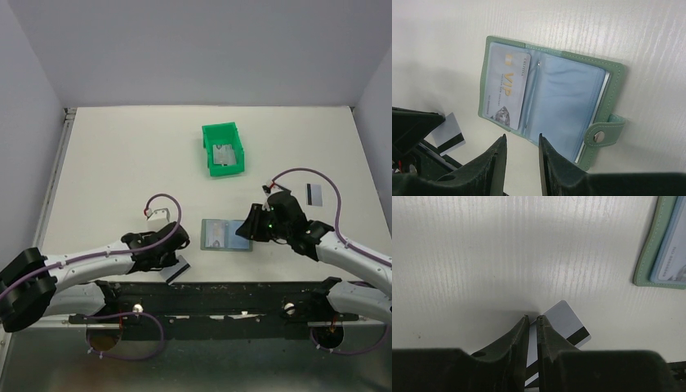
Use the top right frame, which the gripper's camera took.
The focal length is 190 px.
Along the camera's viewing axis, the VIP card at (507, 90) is 0.219 m out.
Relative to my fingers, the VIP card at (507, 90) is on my left.
